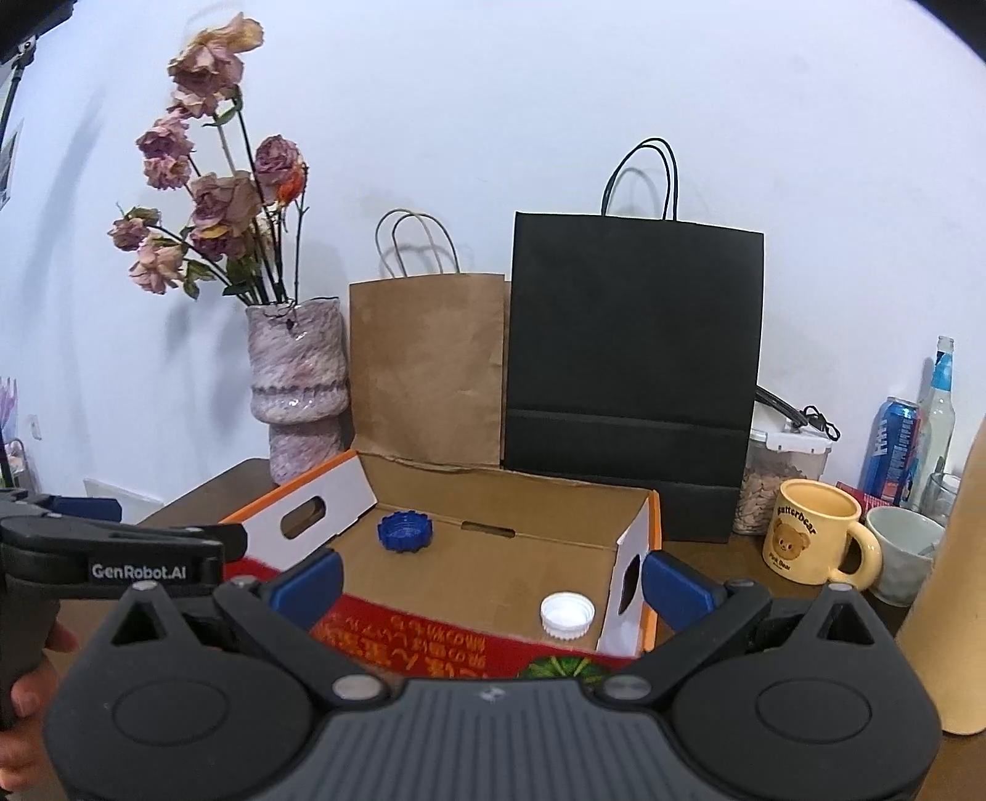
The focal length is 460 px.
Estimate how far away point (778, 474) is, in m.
0.430
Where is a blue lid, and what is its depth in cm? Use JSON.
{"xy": [402, 529], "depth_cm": 44.4}
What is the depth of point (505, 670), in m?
0.241
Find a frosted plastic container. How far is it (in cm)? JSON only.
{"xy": [778, 457], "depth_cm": 42.2}
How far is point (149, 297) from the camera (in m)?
0.673
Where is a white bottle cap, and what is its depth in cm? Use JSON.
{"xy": [566, 615], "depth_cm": 32.9}
